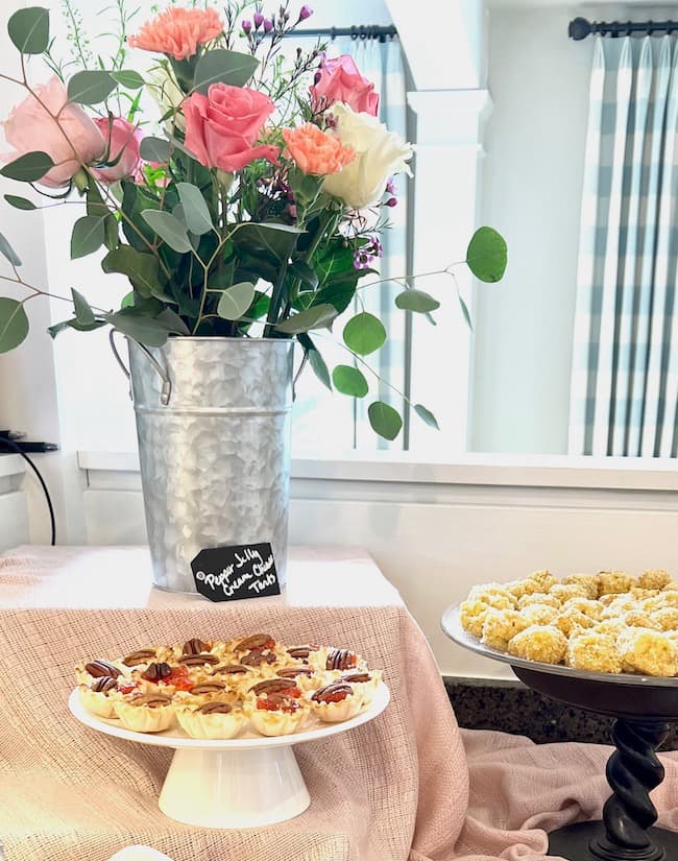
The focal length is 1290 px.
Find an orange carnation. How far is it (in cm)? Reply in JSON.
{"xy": [178, 31], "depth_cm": 98.9}
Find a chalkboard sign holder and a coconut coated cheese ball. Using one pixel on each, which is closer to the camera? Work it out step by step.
Chalkboard sign holder: pixel (236, 572), depth ≈ 110.0 cm
Coconut coated cheese ball: pixel (539, 644), depth ≈ 98.0 cm
Comparison: 98.0 < 110.0
Answer: coconut coated cheese ball
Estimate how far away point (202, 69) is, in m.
1.000
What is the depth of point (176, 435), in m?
1.103
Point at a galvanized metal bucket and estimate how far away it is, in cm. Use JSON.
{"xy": [212, 447], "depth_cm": 110.0}
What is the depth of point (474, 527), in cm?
130.2
